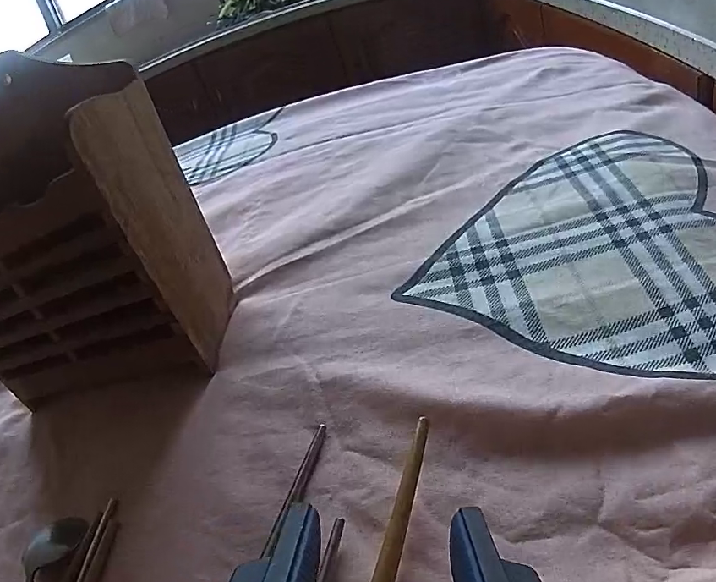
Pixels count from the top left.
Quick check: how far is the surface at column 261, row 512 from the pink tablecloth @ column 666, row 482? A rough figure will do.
5 in
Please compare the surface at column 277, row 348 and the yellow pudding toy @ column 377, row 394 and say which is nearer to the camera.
No yellow pudding toy in this image
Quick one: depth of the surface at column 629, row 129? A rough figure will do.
12 in
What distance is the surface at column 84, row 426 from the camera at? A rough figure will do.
9 in
